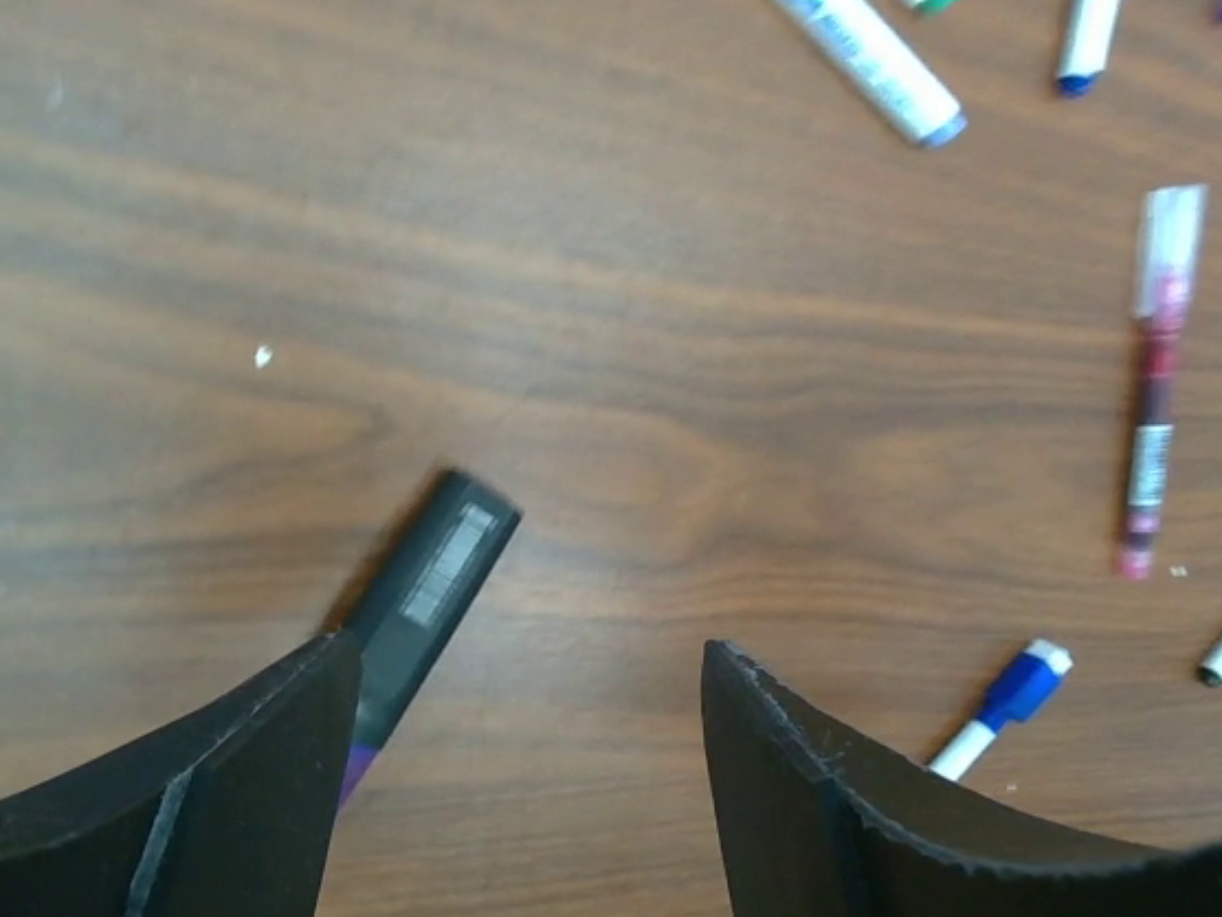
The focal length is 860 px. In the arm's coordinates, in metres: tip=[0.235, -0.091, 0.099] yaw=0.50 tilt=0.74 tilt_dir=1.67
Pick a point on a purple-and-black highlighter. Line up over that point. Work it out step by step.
Purple-and-black highlighter: pixel (436, 568)
Going straight down, the gripper lands at: (438, 561)
Gap right in the image ≈ -0.001 m
Gap up in the image ≈ -0.002 m
Image right, in the arm's axes = (cos(yaw), sin(yaw)) = (cos(0.50), sin(0.50)) = (0.878, 0.479)
Image up, in the arm's axes = (-sin(yaw), cos(yaw)) = (-0.479, 0.878)
Move = gap right · image right + gap up · image up = -0.001 · (0.878, 0.479) + (-0.002) · (-0.479, 0.878) = (0.000, -0.002) m
Target = tip + move = (0.235, -0.091) + (0.000, -0.002) = (0.235, -0.093) m
Length of the move = √(0.000² + (-0.002)²) = 0.002 m
Already lined up (within 0.02 m)? 0.002 < 0.02, so yes
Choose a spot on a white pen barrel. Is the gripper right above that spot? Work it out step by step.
White pen barrel: pixel (972, 739)
Going straight down, the gripper lands at: (438, 561)
Gap right in the image ≈ 0.194 m
Gap up in the image ≈ -0.083 m
Image right, in the arm's axes = (cos(yaw), sin(yaw)) = (cos(0.50), sin(0.50)) = (0.878, 0.479)
Image up, in the arm's axes = (-sin(yaw), cos(yaw)) = (-0.479, 0.878)
Move = gap right · image right + gap up · image up = 0.194 · (0.878, 0.479) + (-0.083) · (-0.479, 0.878) = (0.210, 0.020) m
Target = tip + move = (0.235, -0.091) + (0.210, 0.020) = (0.445, -0.071) m
Length of the move = √(0.210² + 0.020²) = 0.211 m
Lined up (within 0.02 m)? 0.211 ≥ 0.02, so no
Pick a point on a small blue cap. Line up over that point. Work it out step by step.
Small blue cap: pixel (1031, 678)
Going straight down, the gripper lands at: (438, 561)
Gap right in the image ≈ 0.215 m
Gap up in the image ≈ -0.061 m
Image right, in the arm's axes = (cos(yaw), sin(yaw)) = (cos(0.50), sin(0.50)) = (0.878, 0.479)
Image up, in the arm's axes = (-sin(yaw), cos(yaw)) = (-0.479, 0.878)
Move = gap right · image right + gap up · image up = 0.215 · (0.878, 0.479) + (-0.061) · (-0.479, 0.878) = (0.218, 0.049) m
Target = tip + move = (0.235, -0.091) + (0.218, 0.049) = (0.453, -0.042) m
Length of the move = √(0.218² + 0.049²) = 0.223 m
Already lined up (within 0.02 m)? 0.223 ≥ 0.02, so no
